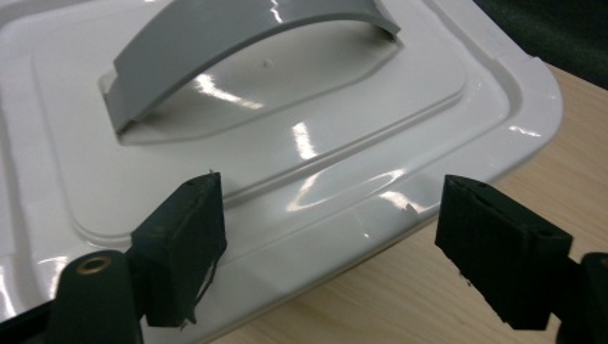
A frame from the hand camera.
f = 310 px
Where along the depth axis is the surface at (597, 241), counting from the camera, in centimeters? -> 25.5 centimeters
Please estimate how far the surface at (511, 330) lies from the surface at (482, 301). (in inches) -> 1.0 inches
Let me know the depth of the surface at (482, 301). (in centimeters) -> 22.7 centimeters
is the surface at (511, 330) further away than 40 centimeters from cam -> no
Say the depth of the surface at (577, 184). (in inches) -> 10.9 inches
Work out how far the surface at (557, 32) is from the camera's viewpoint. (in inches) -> 50.4 inches
